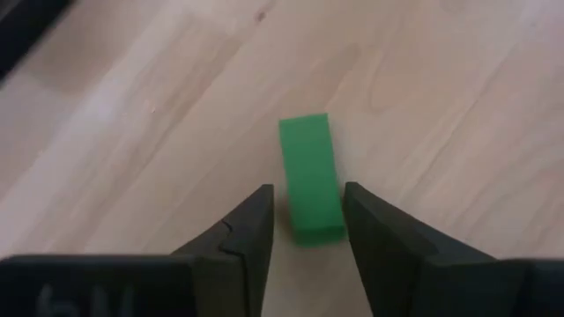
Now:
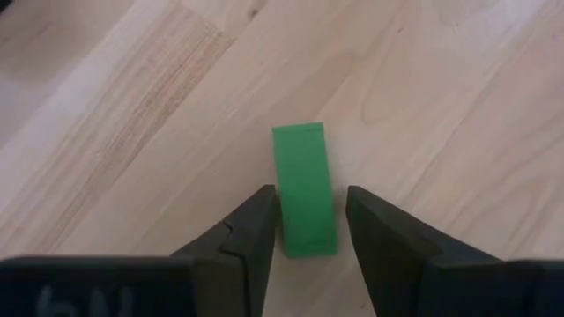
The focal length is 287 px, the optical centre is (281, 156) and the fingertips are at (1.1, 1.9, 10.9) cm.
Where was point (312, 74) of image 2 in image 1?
[314, 72]
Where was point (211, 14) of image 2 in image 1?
[221, 22]
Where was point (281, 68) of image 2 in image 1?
[285, 67]
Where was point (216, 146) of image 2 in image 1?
[227, 140]
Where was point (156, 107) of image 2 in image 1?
[172, 110]
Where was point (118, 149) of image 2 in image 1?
[142, 147]
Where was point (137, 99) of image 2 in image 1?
[156, 102]
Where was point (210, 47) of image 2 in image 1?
[221, 51]
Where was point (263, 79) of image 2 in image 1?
[269, 77]
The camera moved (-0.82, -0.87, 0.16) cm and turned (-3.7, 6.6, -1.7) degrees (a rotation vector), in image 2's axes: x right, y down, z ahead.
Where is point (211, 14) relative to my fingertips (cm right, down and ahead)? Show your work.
Match in image 1: (221, 22)
Lens distortion: small
Without the rotation = (221, 22) rotated by (3.7, -6.6, 1.7) degrees = (187, -8)
Parallax in x = 187 - 211 = -24 px
Pixels from centre = 187 - 281 = -94 px
Depth = (focal length * move right - pixels from centre * move ahead) / parallax = (287 * (-0.82) - (-94) * 0.16) / (-24) = (-235.34 - (-15.04)) / (-24) = -220.3 / (-24) = 9.2 cm
Right of the camera = (x - centre x) * depth / focal length = (211 - 281) * 9.2 / 287 = -2.2 cm
Down from the camera = (y - centre y) * depth / focal length = (14 - 156) * 9.2 / 287 = -4.6 cm
From the fingertips = (right, down, depth) - fingertips = (-2.2, -4.6, 9.2) - (1.1, 1.9, 10.9) = (-3.3, -6.5, -1.7) cm
Between the fingers? no
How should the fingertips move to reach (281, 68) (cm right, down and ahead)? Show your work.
Match in image 1: (285, 67)
Lens distortion: small
Without the rotation = (285, 67) rotated by (3.7, -6.6, 1.7) degrees = (255, 45)
Parallax in x = 255 - 281 = -26 px
Pixels from centre = 255 - 281 = -26 px
Depth = (focal length * move right - pixels from centre * move ahead) / parallax = (287 * (-0.82) - (-26) * 0.16) / (-26) = (-235.34 - (-4.16)) / (-26) = -231.18 / (-26) = 8.9 cm
Right of the camera = (x - centre x) * depth / focal length = (281 - 281) * 8.9 / 287 = 0.0 cm
Down from the camera = (y - centre y) * depth / focal length = (68 - 156) * 8.9 / 287 = -2.7 cm
From the fingertips = (right, down, depth) - fingertips = (0.0, -2.7, 8.9) - (1.1, 1.9, 10.9) = (-1.1, -4.6, -2.0) cm
Between the fingers? no
